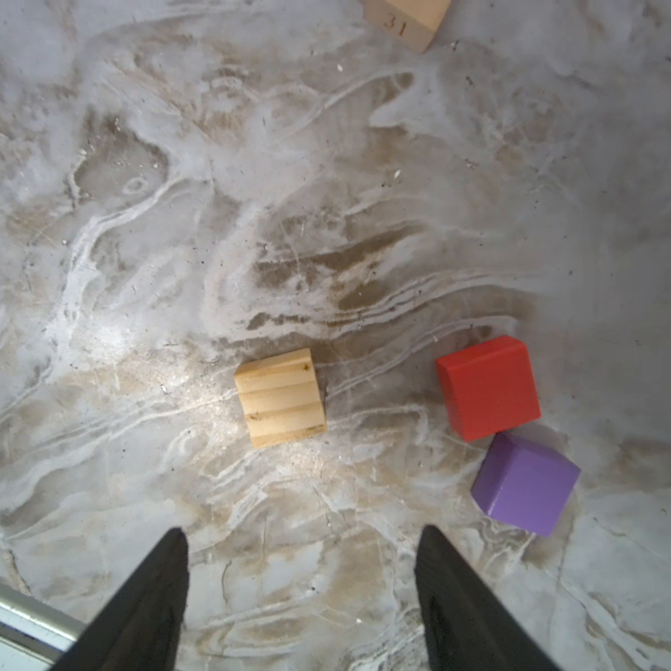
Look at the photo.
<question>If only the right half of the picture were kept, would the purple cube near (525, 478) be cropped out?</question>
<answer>No.</answer>
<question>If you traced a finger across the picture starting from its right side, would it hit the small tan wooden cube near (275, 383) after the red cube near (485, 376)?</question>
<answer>Yes.</answer>
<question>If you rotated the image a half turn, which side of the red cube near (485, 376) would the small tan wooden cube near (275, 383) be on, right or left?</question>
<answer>Right.</answer>
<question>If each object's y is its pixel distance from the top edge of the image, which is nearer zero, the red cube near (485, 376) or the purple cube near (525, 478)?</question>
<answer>The red cube.</answer>
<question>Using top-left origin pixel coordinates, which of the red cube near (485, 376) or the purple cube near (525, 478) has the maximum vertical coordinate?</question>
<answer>The purple cube.</answer>
